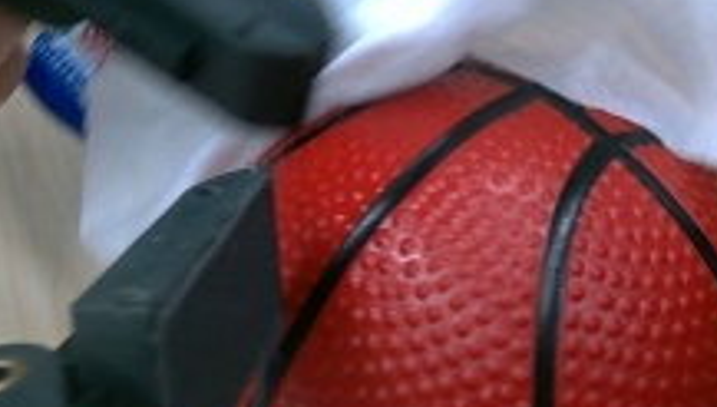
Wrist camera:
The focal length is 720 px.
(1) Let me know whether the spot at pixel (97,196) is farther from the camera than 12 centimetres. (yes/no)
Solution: yes
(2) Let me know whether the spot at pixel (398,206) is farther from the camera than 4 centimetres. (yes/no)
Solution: yes
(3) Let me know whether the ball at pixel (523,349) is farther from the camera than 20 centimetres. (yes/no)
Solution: no
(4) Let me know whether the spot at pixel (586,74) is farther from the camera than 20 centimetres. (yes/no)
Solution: no
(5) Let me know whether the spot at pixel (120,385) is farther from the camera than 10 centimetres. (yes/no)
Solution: no
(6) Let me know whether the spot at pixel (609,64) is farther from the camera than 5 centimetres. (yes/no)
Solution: yes
